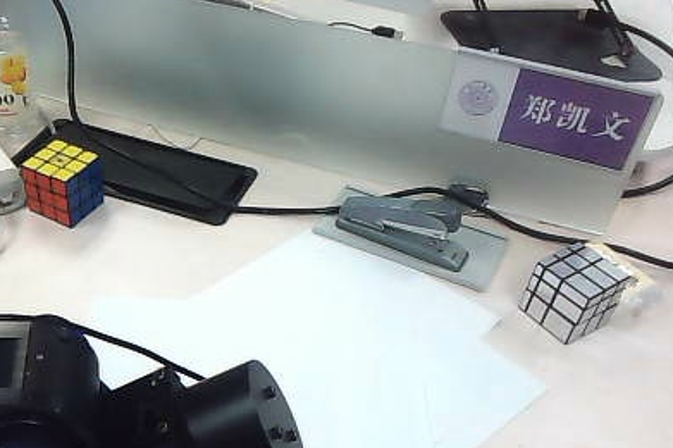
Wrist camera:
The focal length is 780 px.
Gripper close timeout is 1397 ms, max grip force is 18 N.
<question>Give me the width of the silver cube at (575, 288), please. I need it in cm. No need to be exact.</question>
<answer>8</answer>
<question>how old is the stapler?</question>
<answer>can't tell from the photo</answer>
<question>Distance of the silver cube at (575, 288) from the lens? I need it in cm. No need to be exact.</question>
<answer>68</answer>
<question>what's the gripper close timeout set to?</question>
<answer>1397 ms</answer>
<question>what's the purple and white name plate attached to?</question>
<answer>It's on the frosted desk divider.</answer>
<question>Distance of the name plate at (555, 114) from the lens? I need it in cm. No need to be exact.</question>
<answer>75</answer>
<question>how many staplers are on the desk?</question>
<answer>There is one stapler.</answer>
